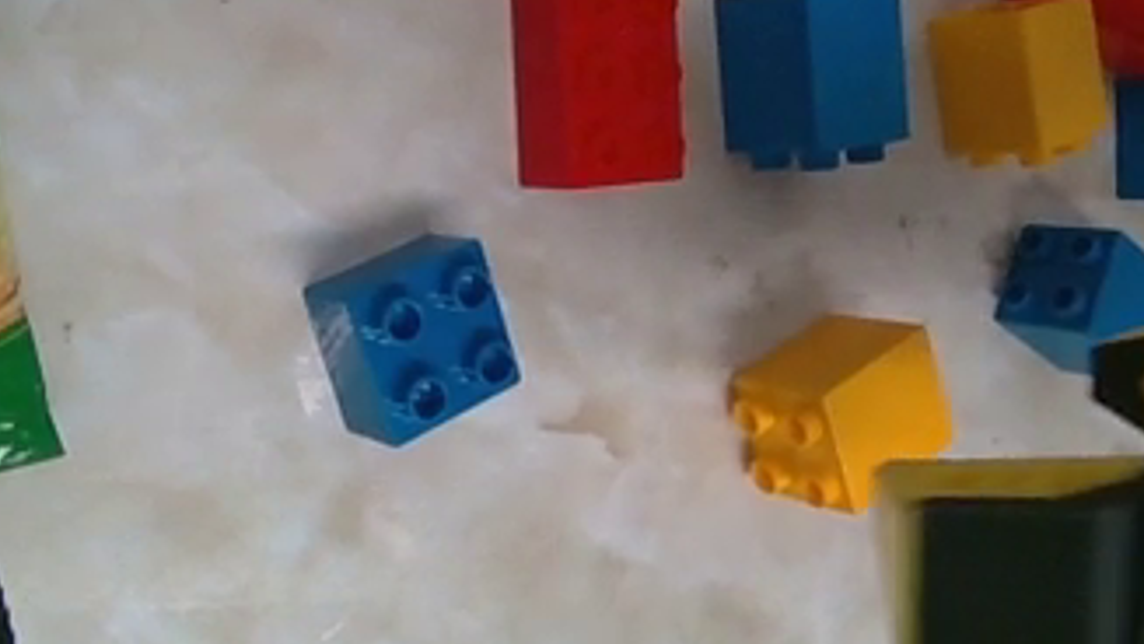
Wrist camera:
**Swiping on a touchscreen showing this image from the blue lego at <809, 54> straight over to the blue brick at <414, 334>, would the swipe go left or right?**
Left

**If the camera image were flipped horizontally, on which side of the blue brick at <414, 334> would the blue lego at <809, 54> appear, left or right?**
Left

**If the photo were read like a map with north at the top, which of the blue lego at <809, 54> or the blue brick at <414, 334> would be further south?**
The blue brick

